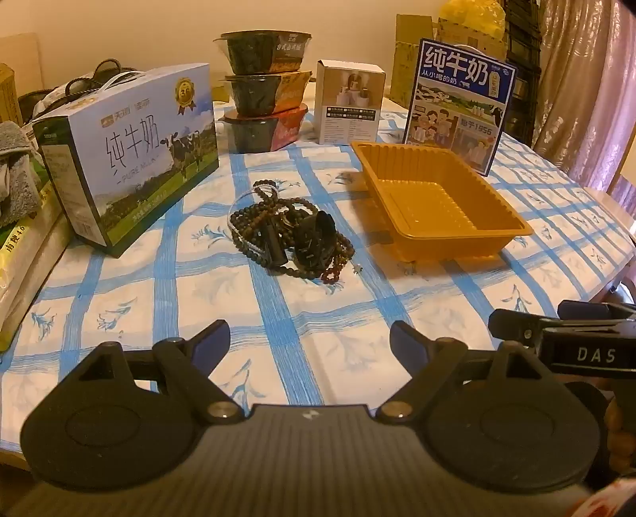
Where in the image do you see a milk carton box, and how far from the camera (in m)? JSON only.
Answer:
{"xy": [127, 159], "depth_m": 0.318}

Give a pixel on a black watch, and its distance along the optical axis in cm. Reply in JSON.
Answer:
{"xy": [316, 240], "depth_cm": 33.7}

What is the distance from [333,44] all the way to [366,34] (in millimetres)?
185

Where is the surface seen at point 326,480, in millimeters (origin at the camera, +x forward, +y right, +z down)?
(41, 3, 40)

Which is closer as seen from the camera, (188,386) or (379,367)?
(188,386)

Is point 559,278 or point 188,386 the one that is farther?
point 559,278

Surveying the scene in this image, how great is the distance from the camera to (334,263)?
35.1 cm

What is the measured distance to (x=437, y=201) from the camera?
484mm

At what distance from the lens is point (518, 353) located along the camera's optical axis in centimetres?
7.2

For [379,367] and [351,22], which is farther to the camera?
[351,22]

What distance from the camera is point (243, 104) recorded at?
526mm

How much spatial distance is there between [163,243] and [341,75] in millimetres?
479

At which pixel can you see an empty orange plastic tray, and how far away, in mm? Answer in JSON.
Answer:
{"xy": [437, 199], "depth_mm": 490}

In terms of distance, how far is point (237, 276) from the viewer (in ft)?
1.082

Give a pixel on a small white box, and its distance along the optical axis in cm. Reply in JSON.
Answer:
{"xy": [350, 102], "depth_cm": 58.2}

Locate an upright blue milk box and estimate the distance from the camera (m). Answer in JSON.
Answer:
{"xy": [459, 103], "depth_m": 0.549}

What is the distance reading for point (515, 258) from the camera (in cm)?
38.1

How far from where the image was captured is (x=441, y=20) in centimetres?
71.4

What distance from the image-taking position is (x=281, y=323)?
0.285 m

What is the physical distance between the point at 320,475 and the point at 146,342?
0.889ft

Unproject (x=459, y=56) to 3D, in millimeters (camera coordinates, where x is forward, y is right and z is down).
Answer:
(481, 328, -429)

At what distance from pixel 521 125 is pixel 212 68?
195.6 centimetres
